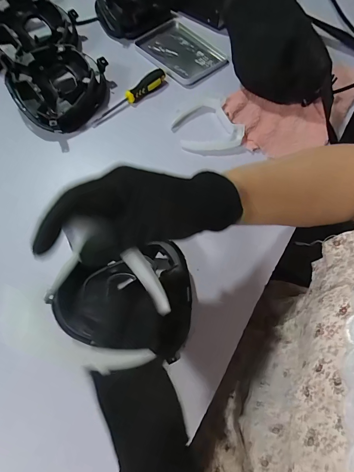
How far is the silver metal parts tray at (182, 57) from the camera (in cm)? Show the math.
Edge pixels: (135, 43), (228, 62)
Real size parallel to the image plane ≈ 17.7 cm
Apparent size = sqrt((228 - 135)^2 + (62 - 43)^2) = 95 px
Focal length ≈ 300 px
Depth = focal length * real size / apparent size = 300 * 17.7 / 95 = 55.9 cm
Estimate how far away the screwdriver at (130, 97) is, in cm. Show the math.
Edge pixels: (94, 127), (163, 70)
Real size parallel to the image plane ≈ 14.7 cm
Apparent size = sqrt((163 - 94)^2 + (127 - 70)^2) = 89 px
Depth = focal length * real size / apparent size = 300 * 14.7 / 89 = 49.6 cm
